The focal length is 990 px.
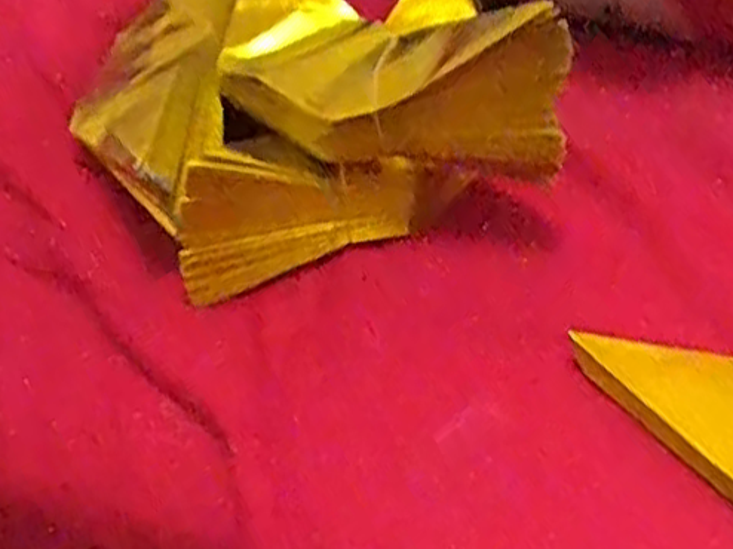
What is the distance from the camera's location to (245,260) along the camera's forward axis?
1.168 ft

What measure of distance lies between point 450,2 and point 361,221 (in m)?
0.125

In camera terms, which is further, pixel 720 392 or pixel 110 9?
pixel 110 9

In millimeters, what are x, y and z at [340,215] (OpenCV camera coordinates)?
(-9, -21, 355)

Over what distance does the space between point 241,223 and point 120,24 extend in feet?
0.309

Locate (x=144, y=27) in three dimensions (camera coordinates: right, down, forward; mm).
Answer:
(-91, -101, 404)

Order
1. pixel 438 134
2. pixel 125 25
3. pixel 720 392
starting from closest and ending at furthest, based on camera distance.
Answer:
1. pixel 720 392
2. pixel 438 134
3. pixel 125 25

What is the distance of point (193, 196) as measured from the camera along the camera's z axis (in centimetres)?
34.4

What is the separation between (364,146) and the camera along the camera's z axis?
0.344 m

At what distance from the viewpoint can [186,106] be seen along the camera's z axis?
392mm

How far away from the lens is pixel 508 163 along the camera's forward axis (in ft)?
1.146

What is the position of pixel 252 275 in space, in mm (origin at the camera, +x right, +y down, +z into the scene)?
(-41, 0, 361)

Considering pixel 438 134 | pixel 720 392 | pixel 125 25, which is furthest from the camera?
pixel 125 25

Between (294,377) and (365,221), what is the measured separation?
6.2cm

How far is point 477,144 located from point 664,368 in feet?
0.332

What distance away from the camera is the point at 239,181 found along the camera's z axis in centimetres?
34.1

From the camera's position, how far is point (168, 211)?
35.2 cm

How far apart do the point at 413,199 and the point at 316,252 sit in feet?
0.131

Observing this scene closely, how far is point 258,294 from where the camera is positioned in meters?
0.362

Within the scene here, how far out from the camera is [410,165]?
1.148 ft

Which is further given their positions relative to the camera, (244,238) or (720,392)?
(244,238)

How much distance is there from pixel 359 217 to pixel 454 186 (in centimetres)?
3.6

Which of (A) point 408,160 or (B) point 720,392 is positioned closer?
(B) point 720,392
